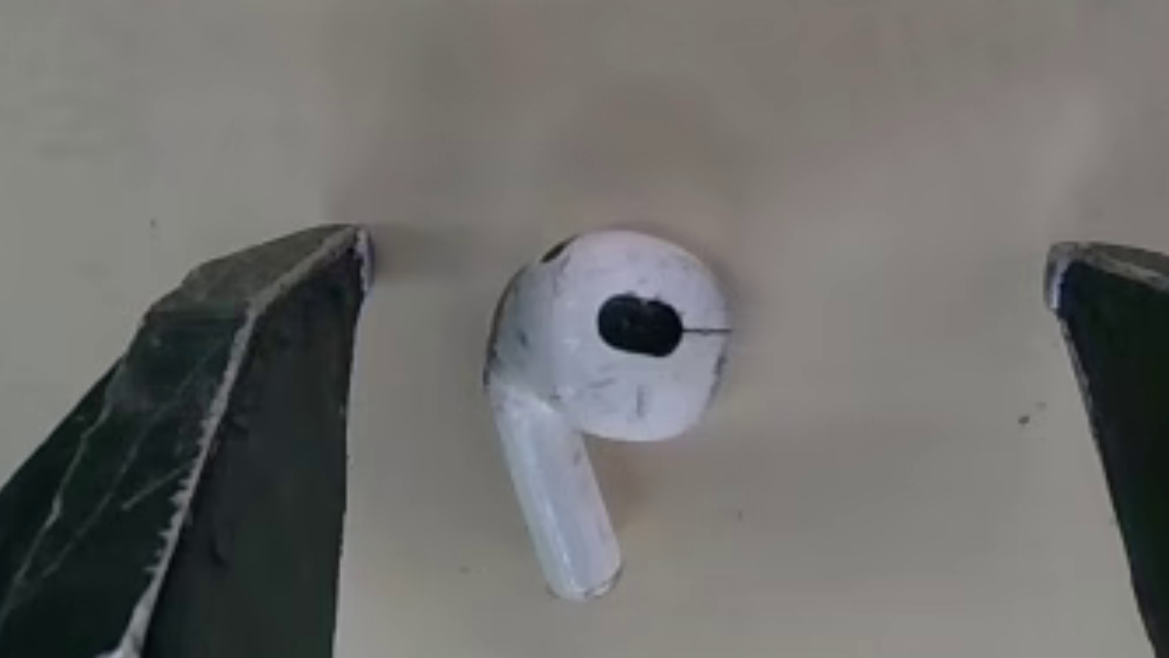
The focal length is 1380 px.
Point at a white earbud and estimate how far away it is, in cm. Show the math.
Position in the image: (607, 344)
Endpoints: (486, 350), (652, 439)
Apparent size = √((652 − 486)² + (439 − 350)²) = 188 px
Physical size ≈ 1.5 cm
Depth = focal length × physical size / apparent size = 1380 × 1.5 / 188 = 11.0 cm
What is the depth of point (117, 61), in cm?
9.9
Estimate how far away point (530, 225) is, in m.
0.106
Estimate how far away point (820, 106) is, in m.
0.103
